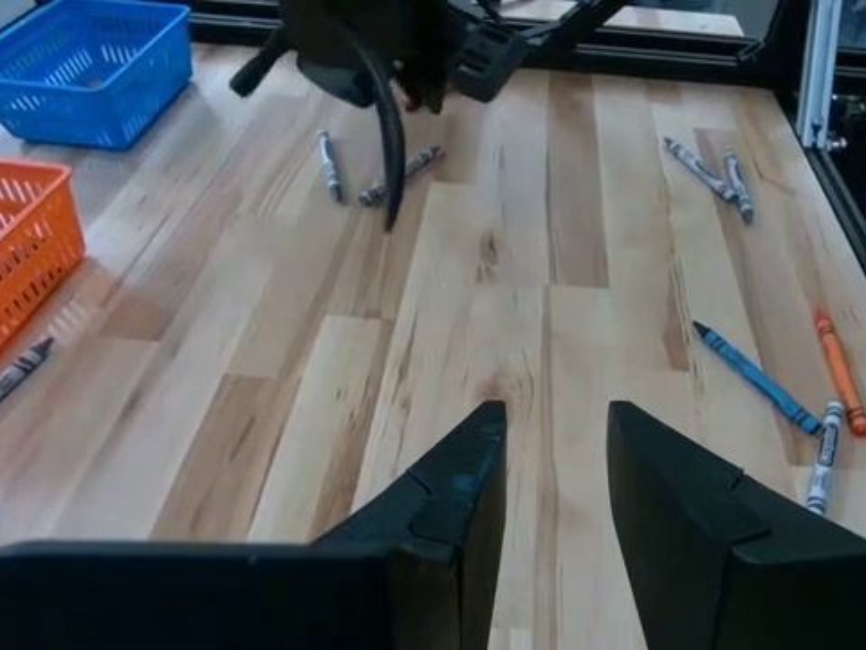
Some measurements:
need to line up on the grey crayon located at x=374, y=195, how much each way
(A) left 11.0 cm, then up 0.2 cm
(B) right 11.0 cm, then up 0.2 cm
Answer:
A
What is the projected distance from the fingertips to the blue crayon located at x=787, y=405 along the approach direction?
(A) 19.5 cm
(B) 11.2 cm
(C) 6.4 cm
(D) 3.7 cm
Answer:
A
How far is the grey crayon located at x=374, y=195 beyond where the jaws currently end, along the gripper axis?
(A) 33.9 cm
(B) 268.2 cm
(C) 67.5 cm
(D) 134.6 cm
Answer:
A
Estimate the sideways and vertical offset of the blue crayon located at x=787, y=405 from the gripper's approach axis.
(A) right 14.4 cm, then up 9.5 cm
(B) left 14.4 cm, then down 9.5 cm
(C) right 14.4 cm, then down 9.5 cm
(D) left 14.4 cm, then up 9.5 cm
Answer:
C
